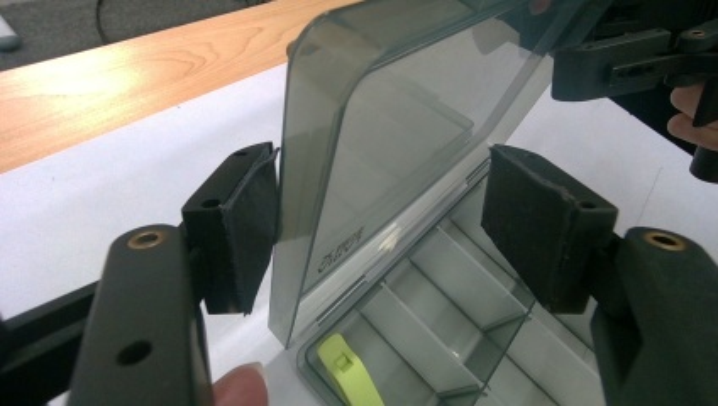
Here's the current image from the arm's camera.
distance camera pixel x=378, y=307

18.6 cm or so.

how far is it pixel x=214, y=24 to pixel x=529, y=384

My estimate is 37.6 cm.

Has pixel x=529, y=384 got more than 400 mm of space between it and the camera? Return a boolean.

false

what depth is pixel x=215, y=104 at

The camera is 25.9 cm from pixel x=215, y=104.

